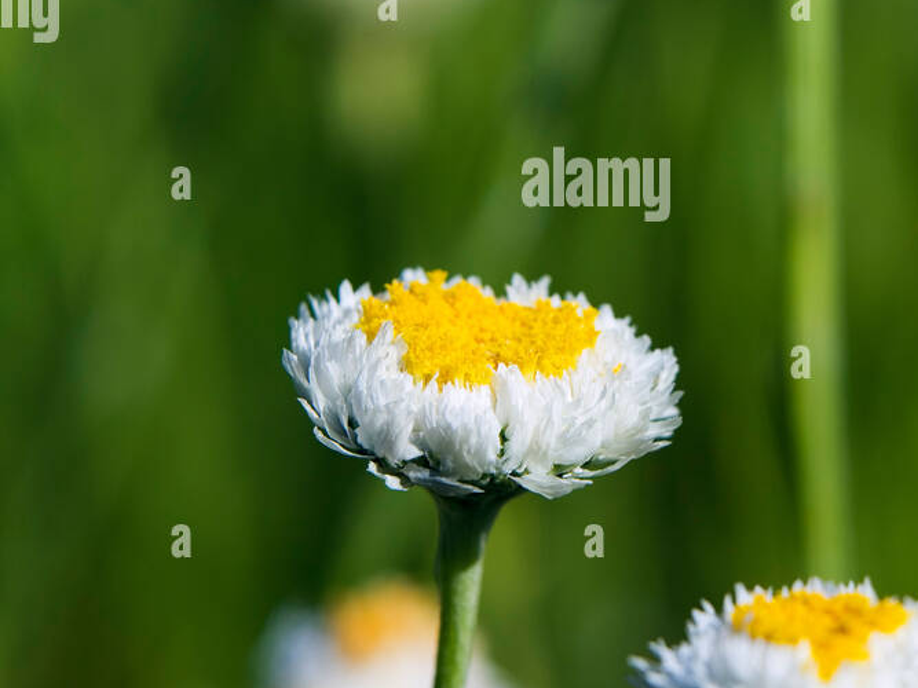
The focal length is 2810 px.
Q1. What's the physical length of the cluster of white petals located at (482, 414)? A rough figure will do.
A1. 1 inch

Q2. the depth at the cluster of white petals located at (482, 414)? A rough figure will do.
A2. 7 inches

